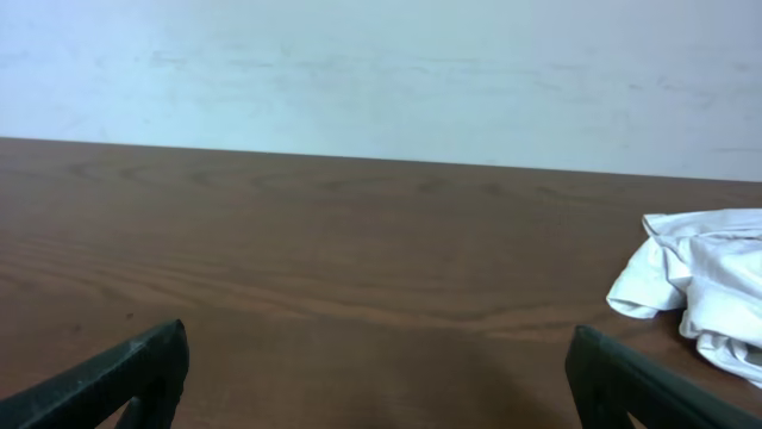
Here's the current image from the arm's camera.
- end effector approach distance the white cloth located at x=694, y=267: 20.4 centimetres.
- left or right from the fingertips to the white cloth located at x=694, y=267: Right.
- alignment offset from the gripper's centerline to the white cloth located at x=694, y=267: Right 26.6 centimetres, down 10.4 centimetres.
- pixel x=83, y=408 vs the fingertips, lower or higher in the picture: Lower.
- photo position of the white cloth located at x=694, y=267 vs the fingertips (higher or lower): Higher.
